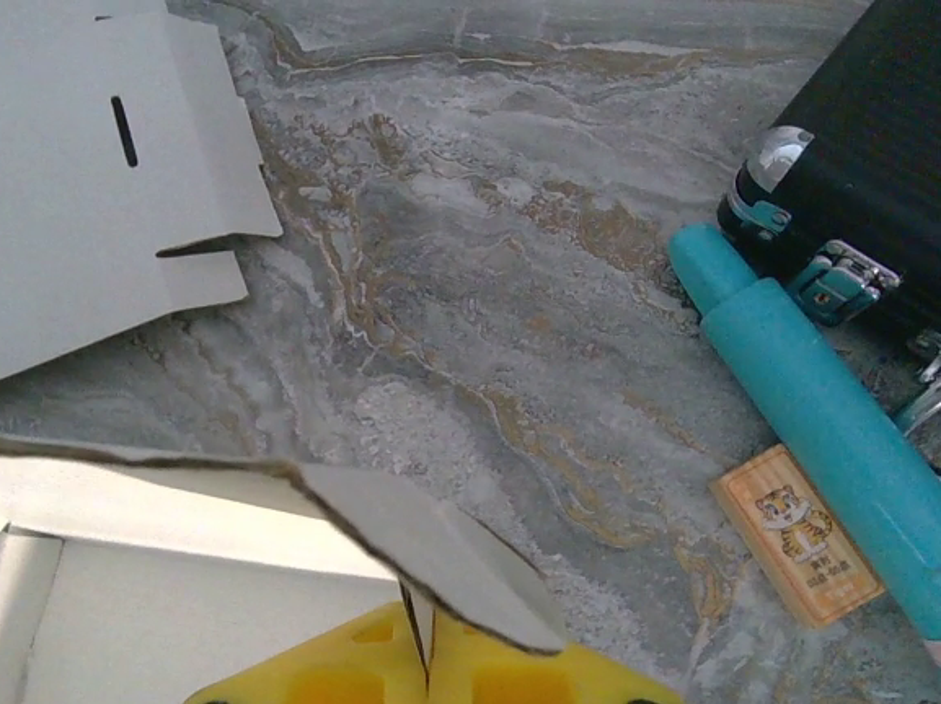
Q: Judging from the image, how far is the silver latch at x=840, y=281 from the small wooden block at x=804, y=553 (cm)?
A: Roughly 9.7cm.
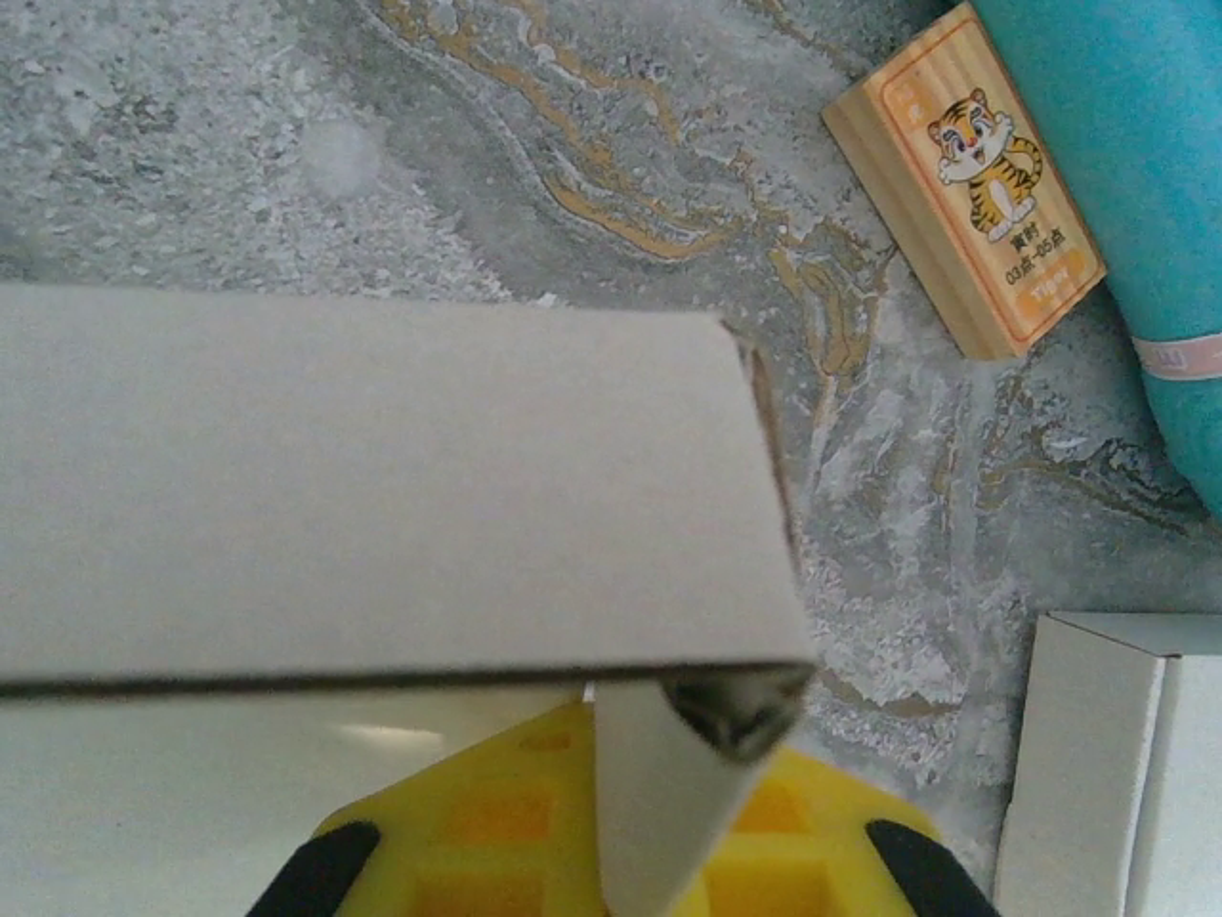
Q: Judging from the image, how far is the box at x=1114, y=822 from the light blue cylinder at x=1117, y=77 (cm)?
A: Roughly 13.7cm.
